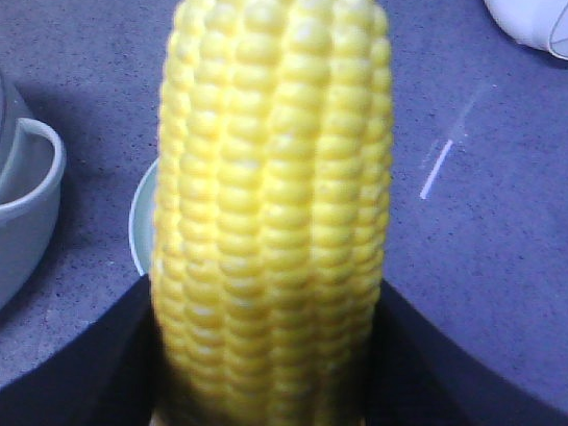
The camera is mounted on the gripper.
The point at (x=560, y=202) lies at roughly 46 centimetres from the camera.
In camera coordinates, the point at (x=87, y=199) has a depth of 44 centimetres.
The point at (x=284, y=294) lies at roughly 9 centimetres from the camera.
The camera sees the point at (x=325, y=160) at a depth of 9 centimetres.
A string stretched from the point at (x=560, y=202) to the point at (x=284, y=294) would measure 44 centimetres.
